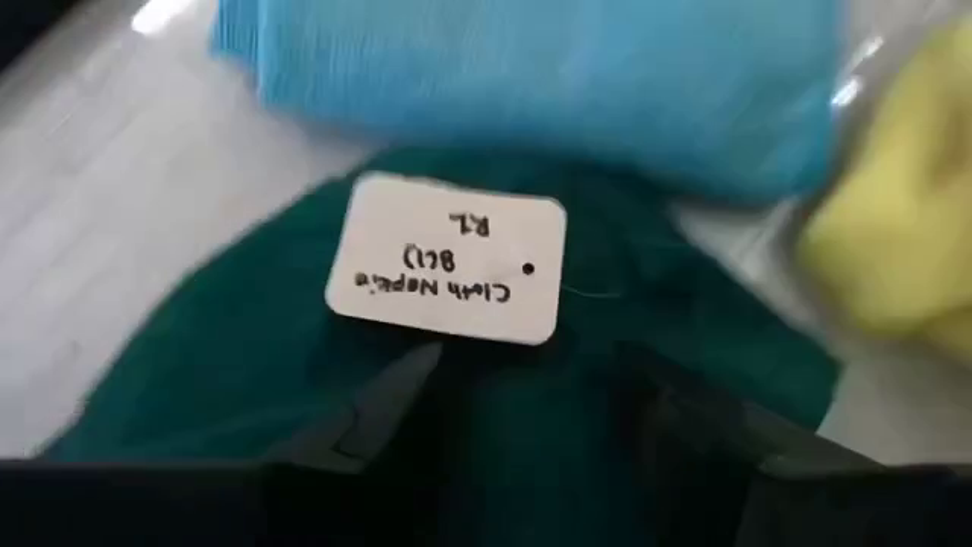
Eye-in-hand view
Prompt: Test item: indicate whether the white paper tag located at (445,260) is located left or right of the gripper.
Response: left

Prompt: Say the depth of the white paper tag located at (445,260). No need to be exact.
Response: roughly 0.10 m

